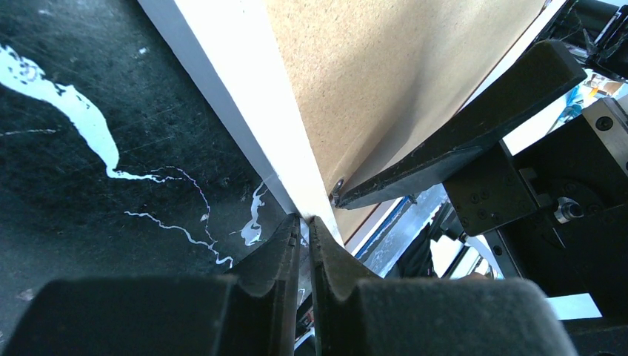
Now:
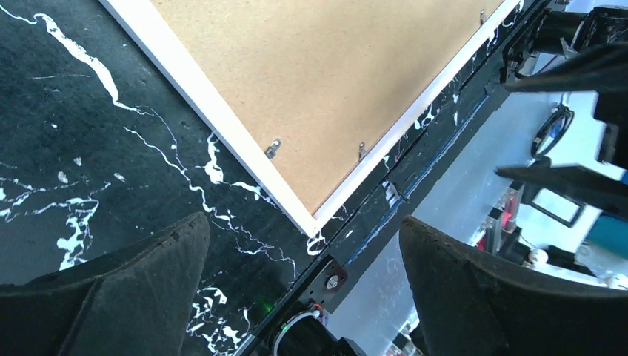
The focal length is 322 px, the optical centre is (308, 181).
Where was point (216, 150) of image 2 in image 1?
[261, 205]
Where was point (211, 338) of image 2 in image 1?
out of view
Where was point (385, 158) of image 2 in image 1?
hidden
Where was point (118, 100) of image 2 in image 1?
[121, 169]
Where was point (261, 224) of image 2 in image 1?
hidden
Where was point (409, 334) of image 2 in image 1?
hidden
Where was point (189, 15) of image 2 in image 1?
out of view
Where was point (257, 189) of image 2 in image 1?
hidden
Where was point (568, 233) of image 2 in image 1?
hidden
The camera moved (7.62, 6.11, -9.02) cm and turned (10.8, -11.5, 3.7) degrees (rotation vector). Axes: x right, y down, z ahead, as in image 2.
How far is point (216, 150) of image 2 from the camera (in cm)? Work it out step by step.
Match in image 1: (261, 205)
Lens distortion: small
Without the rotation = (261, 205) rotated by (-10.8, 11.5, -3.7) degrees = (329, 268)
Parallax in y = 268 − 150 = 118 px
Pixels from centre = 268 − 181 = 87 px
Depth = (focal length × move down − pixels from centre × move ahead) ÷ parallax = (322 × 6.11 − 87 × (-9.02)) ÷ 118 = (1967.42 − (-784.74)) ÷ 118 = 2752.16 ÷ 118 = 23.3 cm
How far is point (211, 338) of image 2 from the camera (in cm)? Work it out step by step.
Match in image 1: out of view, so can't triangulate
Depth by eye ≈ 31.5 cm
